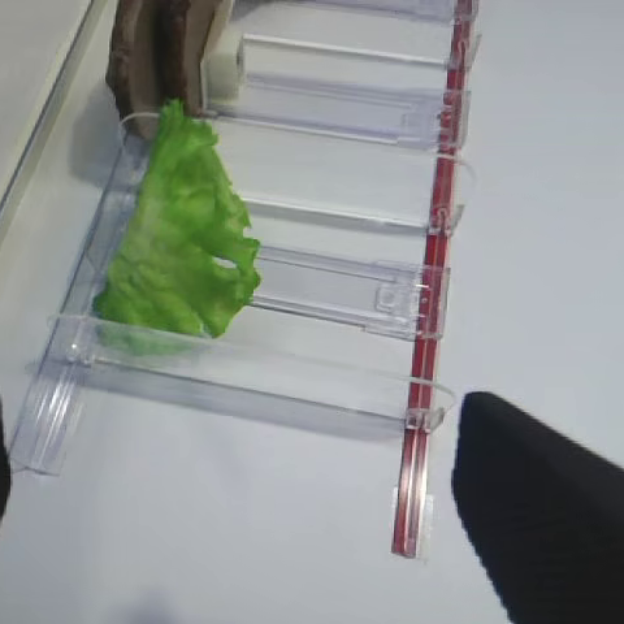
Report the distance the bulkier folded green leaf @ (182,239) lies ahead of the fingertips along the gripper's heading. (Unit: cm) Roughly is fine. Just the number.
16

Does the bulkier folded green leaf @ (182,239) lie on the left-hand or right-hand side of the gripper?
left

